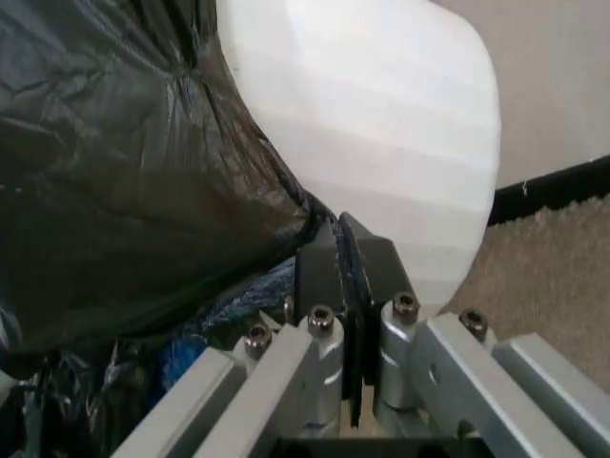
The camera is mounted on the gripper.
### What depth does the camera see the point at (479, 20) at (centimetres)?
37.0 centimetres.

